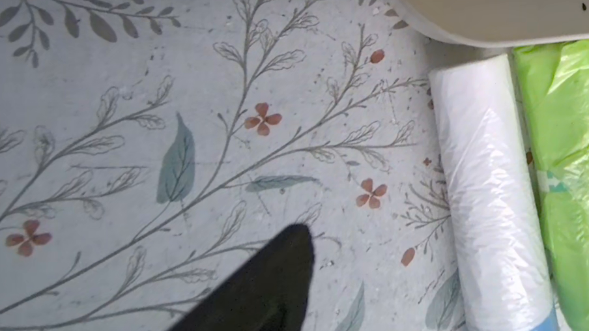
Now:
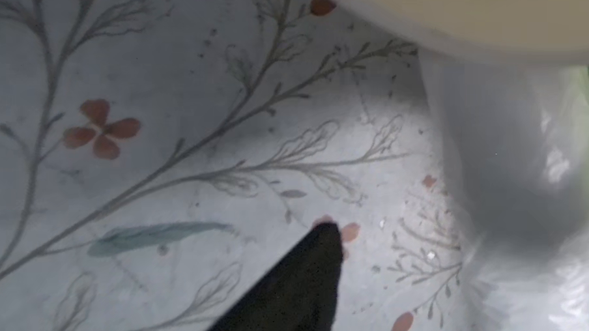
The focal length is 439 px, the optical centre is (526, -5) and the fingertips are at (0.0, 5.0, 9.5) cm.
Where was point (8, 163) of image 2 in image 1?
[217, 134]
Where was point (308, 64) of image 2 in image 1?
[367, 89]
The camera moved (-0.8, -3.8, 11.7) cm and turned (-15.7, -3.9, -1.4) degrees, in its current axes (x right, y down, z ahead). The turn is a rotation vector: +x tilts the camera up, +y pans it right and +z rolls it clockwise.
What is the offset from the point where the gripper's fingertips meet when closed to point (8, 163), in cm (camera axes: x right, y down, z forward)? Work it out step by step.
In image 1: (217, 134)
Lens distortion: small
Corrected for the turn = (217, 134) rotated by (15.7, 3.9, 1.4) degrees = (270, 0)
Disparity in x = 270 − 8 = 262 px
Pixels from centre = 270 − 526 = -256 px
Depth = (focal length × move right − pixels from centre × move ahead) ÷ disparity = (439 × (-0.8) − (-256) × 11.7) ÷ 262 = (-351.2 − (-2995.2)) ÷ 262 = 2644 ÷ 262 = 10.1 cm
Right of the camera ≈ -12.0 cm
Down from the camera ≈ 3.6 cm
From the fingertips = (right, down, depth) − fingertips = (-12.0, 3.6, 10.1) − (0.0, 5.0, 9.5) = (-12.0, -1.4, 0.6) cm
Between the fingers? no
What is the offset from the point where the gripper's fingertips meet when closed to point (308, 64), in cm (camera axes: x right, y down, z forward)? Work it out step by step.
In image 1: (367, 89)
Lens distortion: small
Corrected for the turn = (367, 89) rotated by (15.7, 3.9, 1.4) degrees = (402, -37)
Disparity in y = -37 − 64 = -101 px
Pixels from centre = -37 − (-5) = -32 px
Depth = (focal length × move down − pixels from centre × move ahead) ÷ disparity = (439 × (-3.8) − (-32) × 11.7) ÷ (-101) = (-1668.2 − (-374.4)) ÷ (-101) = -1293.8 ÷ (-101) = 12.8 cm
Right of the camera = (x − centre x) × depth ÷ focal length = (308 − 526) × 12.8 ÷ 439 = -6.4 cm
Down from the camera = (y − centre y) × depth ÷ focal length = (64 − (-5)) × 12.8 ÷ 439 = 2.0 cm
From the fingertips = (right, down, depth) − fingertips = (-6.4, 2.0, 12.8) − (0.0, 5.0, 9.5) = (-6.4, -3.0, 3.3) cm
Between the fingers? no
